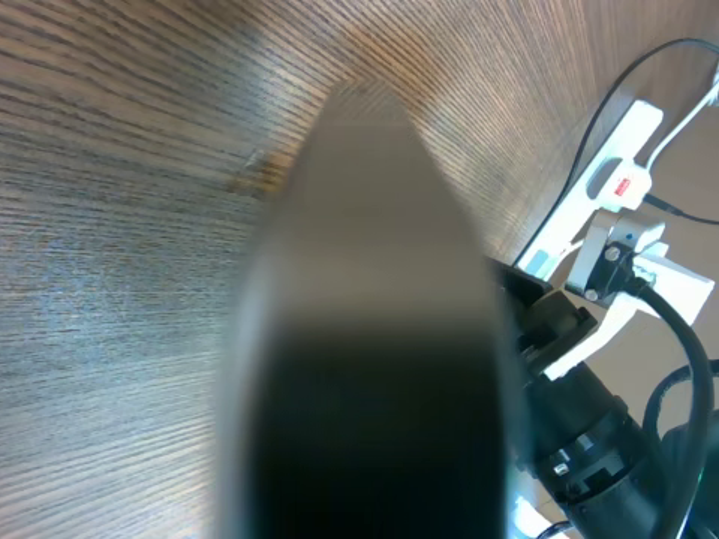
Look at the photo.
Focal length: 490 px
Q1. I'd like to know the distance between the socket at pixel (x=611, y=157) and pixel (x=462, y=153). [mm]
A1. Around 289 mm, point to point.

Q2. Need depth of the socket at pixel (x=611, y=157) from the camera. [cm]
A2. That's 48.2 cm.

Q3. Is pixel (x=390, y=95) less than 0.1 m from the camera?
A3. No

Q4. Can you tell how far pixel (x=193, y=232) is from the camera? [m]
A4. It's roughly 0.164 m from the lens.

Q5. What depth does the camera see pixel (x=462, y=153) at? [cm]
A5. Looks like 27.3 cm.

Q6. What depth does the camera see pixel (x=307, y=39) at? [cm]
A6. It's about 15.0 cm away.

